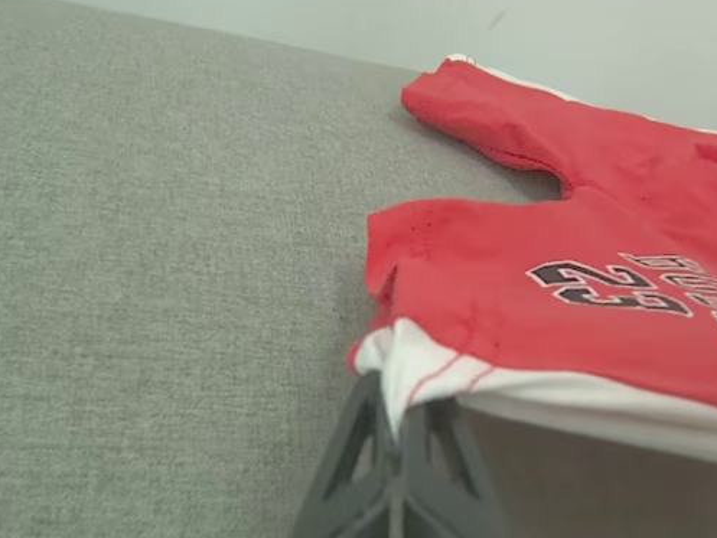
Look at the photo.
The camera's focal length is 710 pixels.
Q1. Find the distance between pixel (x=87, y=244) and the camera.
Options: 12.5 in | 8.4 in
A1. 8.4 in

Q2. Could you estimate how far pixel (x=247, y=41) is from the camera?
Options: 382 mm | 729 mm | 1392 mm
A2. 382 mm

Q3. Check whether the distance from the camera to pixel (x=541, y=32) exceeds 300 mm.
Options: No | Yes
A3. Yes

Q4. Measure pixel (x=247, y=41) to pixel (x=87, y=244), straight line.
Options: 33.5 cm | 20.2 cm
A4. 20.2 cm

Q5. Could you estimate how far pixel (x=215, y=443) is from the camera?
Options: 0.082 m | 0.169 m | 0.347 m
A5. 0.169 m

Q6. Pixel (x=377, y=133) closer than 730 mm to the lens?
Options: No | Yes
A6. Yes

